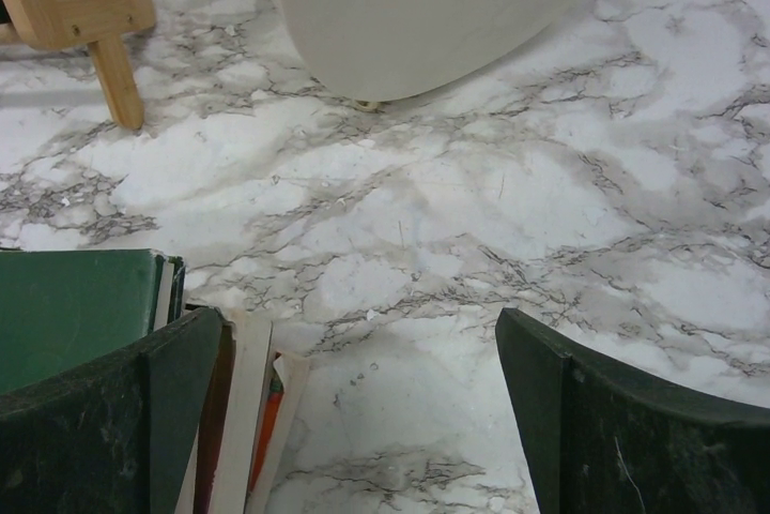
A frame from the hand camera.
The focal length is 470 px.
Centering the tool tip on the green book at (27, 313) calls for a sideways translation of 111 mm to the left.
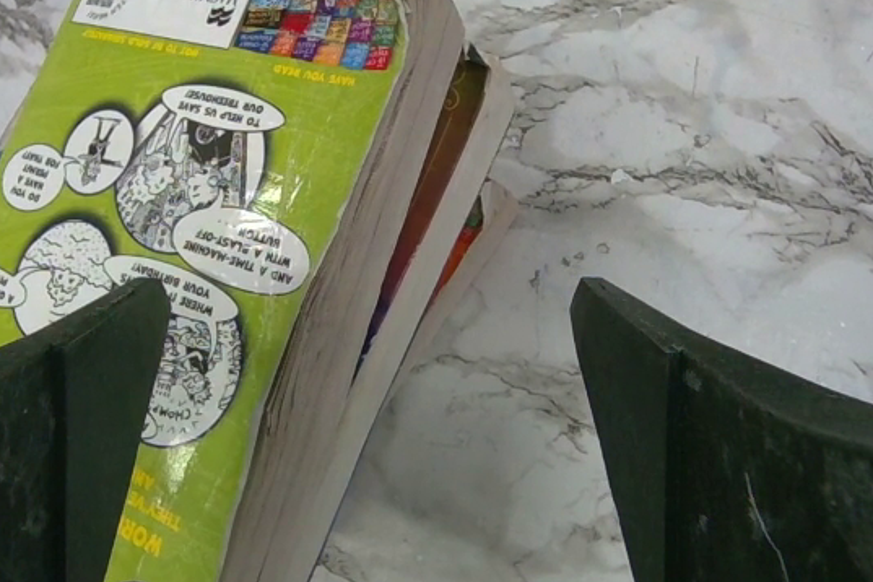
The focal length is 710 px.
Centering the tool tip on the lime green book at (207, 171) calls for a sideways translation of 44 mm to the left.
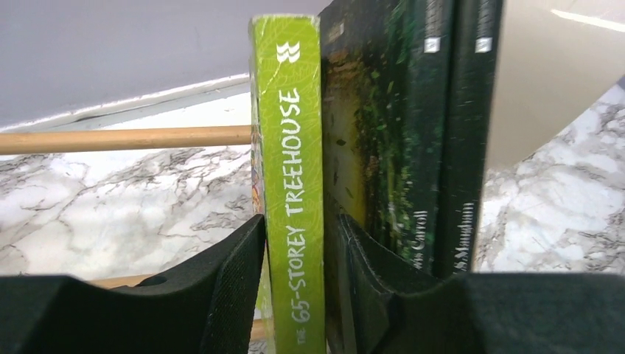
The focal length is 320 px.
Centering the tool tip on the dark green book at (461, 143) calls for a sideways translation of 55 mm to the right.
